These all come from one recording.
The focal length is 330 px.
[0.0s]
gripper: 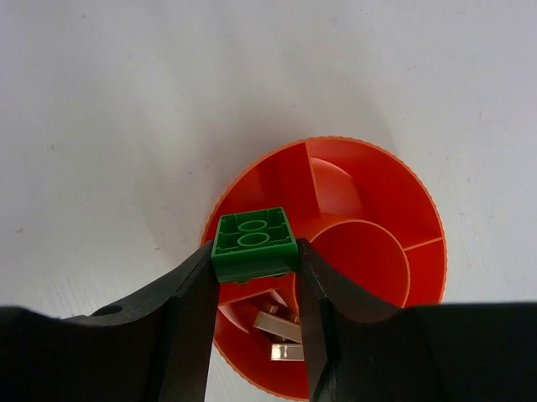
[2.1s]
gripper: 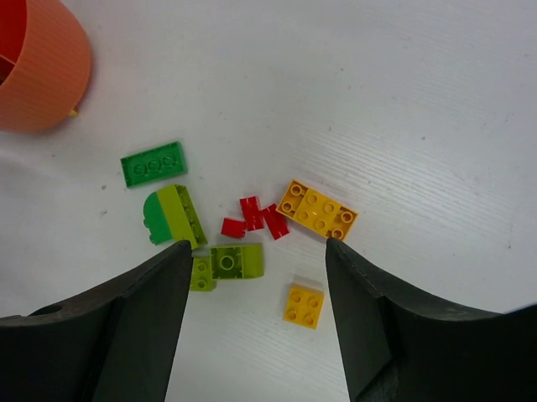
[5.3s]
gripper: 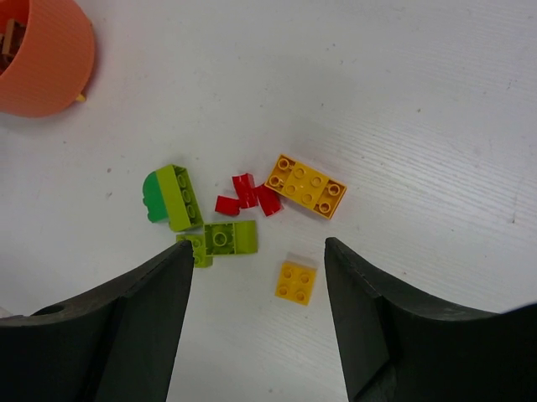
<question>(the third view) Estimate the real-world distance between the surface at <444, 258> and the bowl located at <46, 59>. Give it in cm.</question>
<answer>40.2 cm</answer>
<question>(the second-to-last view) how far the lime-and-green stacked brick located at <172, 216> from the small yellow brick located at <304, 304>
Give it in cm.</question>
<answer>14.5 cm</answer>
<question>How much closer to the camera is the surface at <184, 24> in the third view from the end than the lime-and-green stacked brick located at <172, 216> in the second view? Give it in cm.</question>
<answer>5.5 cm</answer>
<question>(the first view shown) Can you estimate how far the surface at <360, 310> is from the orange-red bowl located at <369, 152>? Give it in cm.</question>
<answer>13.9 cm</answer>
